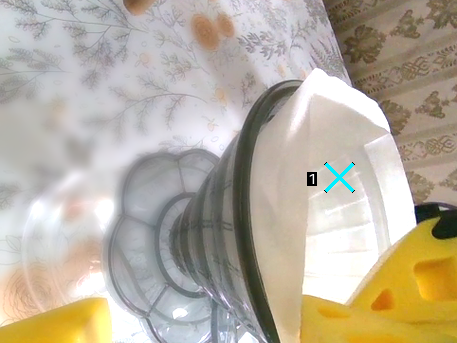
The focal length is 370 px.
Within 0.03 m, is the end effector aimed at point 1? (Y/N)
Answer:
N
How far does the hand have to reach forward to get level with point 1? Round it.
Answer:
The gripper's remaining advance to be level with point 1 is 0.08 m.
